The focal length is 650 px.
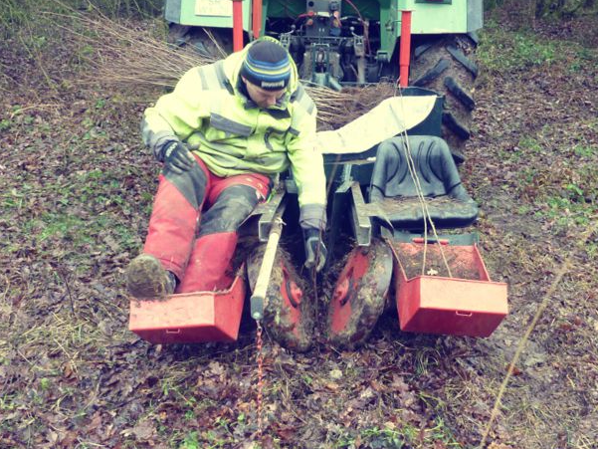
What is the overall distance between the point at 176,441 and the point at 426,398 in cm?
107

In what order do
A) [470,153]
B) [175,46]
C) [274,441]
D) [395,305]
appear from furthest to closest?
[470,153] > [175,46] > [395,305] > [274,441]

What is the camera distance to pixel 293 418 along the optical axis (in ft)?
8.73

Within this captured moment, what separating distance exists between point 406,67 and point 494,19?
6.40m

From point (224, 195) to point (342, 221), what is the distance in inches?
32.8

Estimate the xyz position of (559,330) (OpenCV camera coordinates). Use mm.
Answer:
(1338, 541, 3276)

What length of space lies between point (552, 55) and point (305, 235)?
631 centimetres

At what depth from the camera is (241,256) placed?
317 centimetres

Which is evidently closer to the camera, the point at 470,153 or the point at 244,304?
the point at 244,304

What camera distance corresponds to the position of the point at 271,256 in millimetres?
2678

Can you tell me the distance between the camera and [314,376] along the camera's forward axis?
9.49 feet

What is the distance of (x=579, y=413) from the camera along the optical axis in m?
2.77

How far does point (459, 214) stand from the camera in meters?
3.23

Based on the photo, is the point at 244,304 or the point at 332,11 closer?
the point at 244,304

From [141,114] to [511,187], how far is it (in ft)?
10.4

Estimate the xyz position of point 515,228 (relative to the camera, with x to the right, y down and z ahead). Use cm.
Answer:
(147, 3, 435)

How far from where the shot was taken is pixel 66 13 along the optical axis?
6.94 meters

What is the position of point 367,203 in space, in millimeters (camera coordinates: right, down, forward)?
(361, -109, 3397)

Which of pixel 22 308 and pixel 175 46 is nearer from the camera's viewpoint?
pixel 22 308

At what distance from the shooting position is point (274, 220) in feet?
9.82

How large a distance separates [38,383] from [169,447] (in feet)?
2.44

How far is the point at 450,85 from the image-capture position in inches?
168

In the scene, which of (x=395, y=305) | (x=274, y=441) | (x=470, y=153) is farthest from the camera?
(x=470, y=153)
